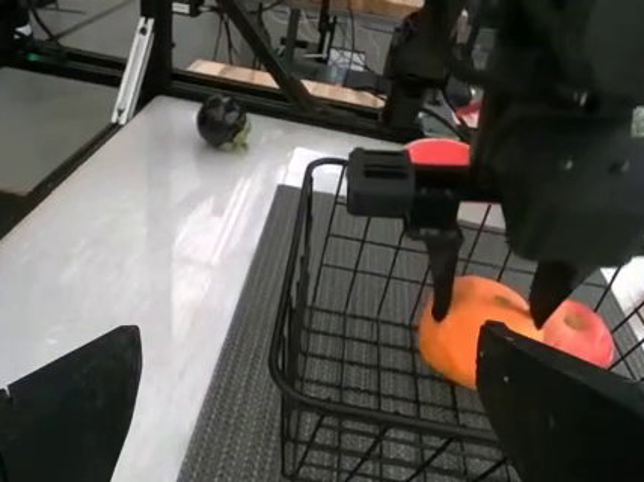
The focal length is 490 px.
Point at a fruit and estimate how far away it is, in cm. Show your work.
Location: (487, 302)
Edges: (427, 360), (518, 294)
Size in pixels = sqrt((518 - 427)^2 + (360 - 294)^2) = 112 px
Physical size: about 7.0 cm
Depth = focal length * physical size / size in pixels = 490 * 7.0 / 112 = 30.6 cm
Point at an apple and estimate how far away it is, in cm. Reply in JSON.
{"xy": [578, 333], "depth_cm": 33.9}
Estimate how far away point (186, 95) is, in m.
0.724
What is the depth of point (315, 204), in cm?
54.3
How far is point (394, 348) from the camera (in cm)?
39.2
